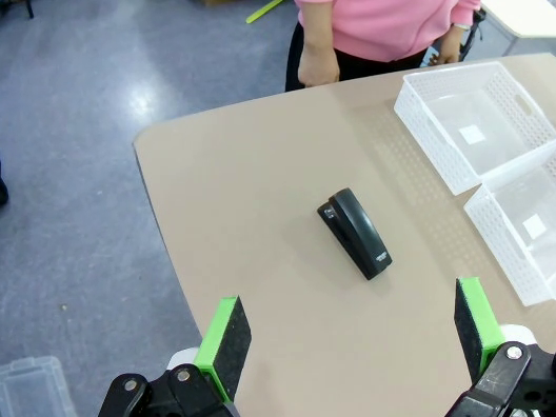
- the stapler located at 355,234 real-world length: 114 mm.
